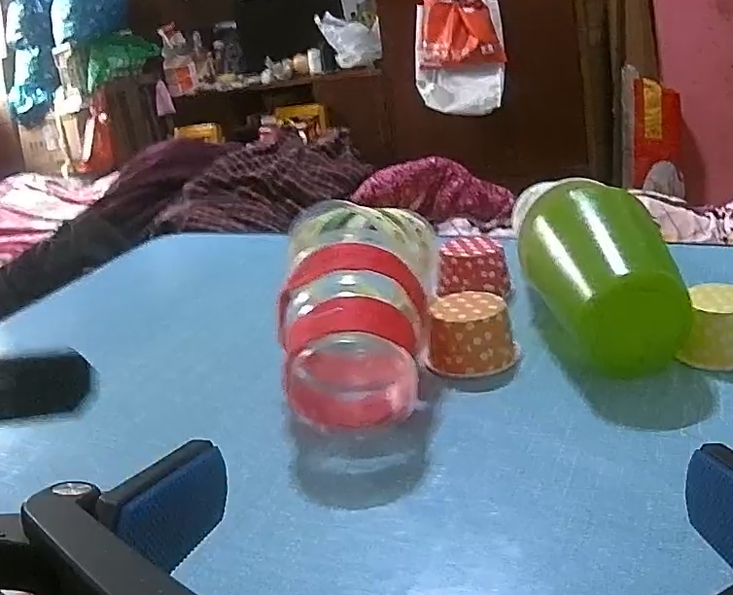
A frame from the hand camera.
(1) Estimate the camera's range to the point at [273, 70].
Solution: Roughly 3.09 m.
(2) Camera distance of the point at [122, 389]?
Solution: Around 0.38 m.
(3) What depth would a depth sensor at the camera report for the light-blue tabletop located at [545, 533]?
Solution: Roughly 0.23 m from the viewpoint.
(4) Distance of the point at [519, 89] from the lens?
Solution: That's 2.50 m.
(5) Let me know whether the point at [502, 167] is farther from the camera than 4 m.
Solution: No
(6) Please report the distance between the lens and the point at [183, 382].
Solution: I'd say 0.38 m.
